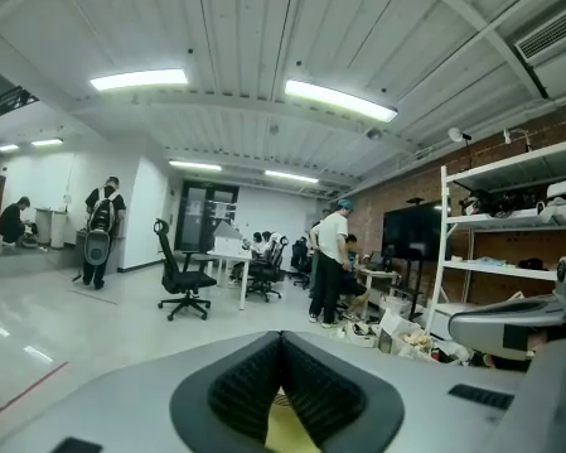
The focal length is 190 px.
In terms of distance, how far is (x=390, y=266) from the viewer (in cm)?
324.4

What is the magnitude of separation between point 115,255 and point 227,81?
12.470 feet

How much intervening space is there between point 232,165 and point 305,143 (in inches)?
90.21

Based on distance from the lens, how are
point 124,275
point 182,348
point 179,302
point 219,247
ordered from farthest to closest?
1. point 124,275
2. point 219,247
3. point 179,302
4. point 182,348

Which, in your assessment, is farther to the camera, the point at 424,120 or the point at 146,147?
the point at 146,147

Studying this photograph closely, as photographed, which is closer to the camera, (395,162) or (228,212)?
(395,162)

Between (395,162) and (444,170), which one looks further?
(395,162)

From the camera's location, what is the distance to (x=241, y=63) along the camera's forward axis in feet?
6.23

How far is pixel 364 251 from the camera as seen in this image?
4.25m

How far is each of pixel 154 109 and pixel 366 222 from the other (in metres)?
4.96

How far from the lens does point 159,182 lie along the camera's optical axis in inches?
171.62

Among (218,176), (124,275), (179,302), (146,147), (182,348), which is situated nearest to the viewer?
(182,348)

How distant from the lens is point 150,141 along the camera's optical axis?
3.65m

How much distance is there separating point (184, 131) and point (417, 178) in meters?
4.64

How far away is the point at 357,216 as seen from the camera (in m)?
4.88

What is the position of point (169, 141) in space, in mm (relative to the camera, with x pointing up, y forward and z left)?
(2010, 3920, 2630)

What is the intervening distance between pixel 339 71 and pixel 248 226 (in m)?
4.50

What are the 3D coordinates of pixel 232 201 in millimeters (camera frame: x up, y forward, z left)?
(760, 5574, 1494)

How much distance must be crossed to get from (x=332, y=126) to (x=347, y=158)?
157.0cm

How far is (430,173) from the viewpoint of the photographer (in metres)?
2.81

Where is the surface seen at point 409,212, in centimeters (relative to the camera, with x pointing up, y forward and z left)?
(22.9, 263.3, -191.6)

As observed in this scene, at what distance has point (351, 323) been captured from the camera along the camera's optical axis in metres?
2.12

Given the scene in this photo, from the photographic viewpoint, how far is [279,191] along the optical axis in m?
5.88
